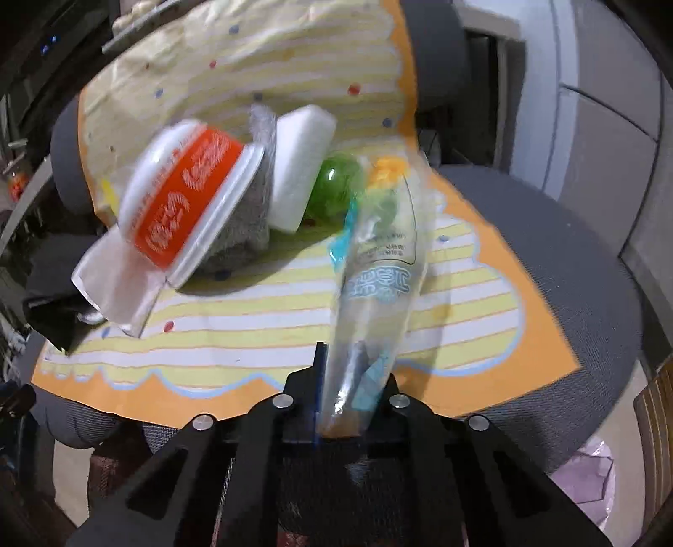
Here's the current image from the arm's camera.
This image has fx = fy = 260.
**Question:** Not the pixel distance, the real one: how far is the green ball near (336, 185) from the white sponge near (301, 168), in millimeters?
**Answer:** 36 mm

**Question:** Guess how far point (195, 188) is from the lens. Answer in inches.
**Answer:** 5.6 in

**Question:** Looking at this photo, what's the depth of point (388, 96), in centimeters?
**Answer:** 27.6 cm

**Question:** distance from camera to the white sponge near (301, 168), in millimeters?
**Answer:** 182 mm

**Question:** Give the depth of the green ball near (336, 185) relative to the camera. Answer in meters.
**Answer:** 0.205 m

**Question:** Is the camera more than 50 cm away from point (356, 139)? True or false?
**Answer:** false

